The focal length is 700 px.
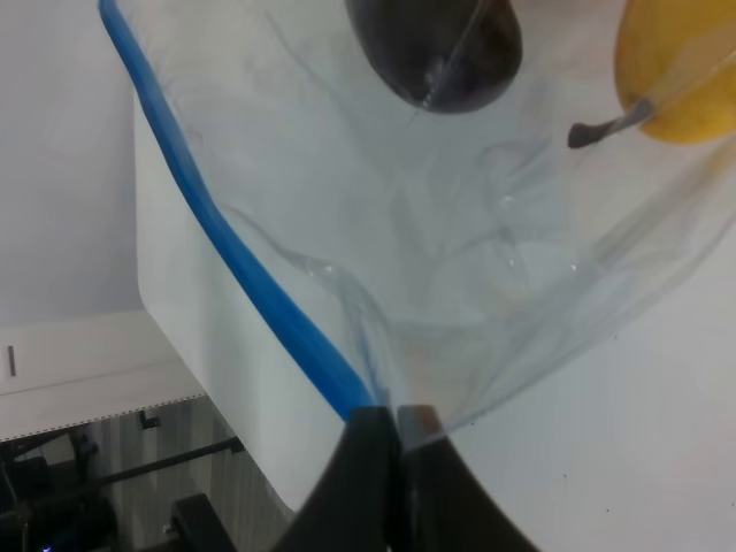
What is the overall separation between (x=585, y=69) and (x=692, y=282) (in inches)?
3.35

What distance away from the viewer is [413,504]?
0.090 metres

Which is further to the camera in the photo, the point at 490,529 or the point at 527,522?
the point at 527,522

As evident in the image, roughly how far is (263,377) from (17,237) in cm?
38.2

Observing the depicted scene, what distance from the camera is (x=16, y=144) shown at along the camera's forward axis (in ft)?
2.302

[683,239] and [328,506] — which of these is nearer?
[328,506]

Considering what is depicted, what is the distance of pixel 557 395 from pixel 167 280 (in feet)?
1.701

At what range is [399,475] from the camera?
0.099 m

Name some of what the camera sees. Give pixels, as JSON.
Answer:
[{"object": "strip", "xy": [231, 260]}]

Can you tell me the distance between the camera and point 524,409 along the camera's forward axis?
296 mm

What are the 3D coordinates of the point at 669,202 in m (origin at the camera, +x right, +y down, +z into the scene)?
(0.100, -0.025, 0.236)

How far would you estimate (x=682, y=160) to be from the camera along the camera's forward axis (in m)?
0.231

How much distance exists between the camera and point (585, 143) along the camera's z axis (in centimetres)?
26.0

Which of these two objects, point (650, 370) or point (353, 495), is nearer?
point (353, 495)

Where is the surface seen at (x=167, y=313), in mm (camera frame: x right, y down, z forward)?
(-211, 38, 728)

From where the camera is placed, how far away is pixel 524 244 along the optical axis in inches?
11.35

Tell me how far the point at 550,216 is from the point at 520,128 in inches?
1.52

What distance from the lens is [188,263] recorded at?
0.664 meters
